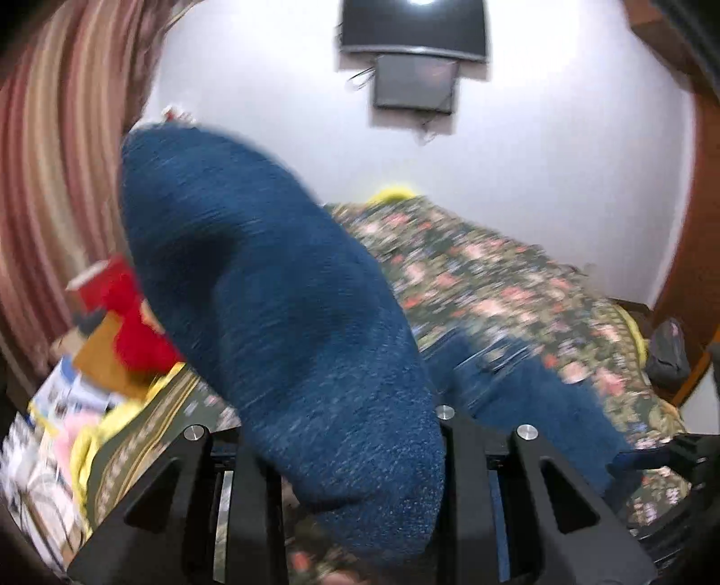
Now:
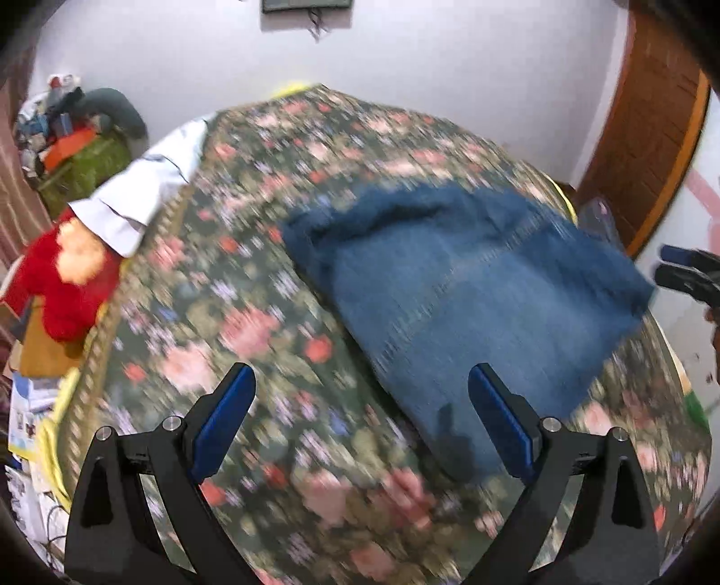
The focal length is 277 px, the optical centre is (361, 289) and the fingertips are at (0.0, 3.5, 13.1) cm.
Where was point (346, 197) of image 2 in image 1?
[434, 333]
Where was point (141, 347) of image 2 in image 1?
[212, 420]
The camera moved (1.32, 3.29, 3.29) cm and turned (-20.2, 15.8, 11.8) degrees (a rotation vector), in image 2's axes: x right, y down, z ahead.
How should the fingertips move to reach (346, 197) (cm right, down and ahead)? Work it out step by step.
Same point in image 1: (434, 333)
Lens distortion: too large to triangulate
Depth ≈ 34.3 cm
Right of the camera ≈ -1.9 cm
Down from the camera ≈ -11.8 cm
Offset = (right, down, depth) - fingertips = (-1.9, -11.8, 34.3) - (0.0, 3.5, 13.1) = (-1.9, -15.3, 21.2) cm
Between the fingers? no
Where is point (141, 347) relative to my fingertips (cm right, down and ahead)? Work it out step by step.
Same point in image 1: (212, 420)
Lens distortion: too large to triangulate
Depth ≈ 20.2 cm
Right of the camera ≈ -21.3 cm
Down from the camera ≈ 5.6 cm
Offset = (right, down, depth) - fingertips = (-21.3, 5.6, 20.2) - (0.0, 3.5, 13.1) = (-21.3, 2.1, 7.1) cm
Between the fingers? no
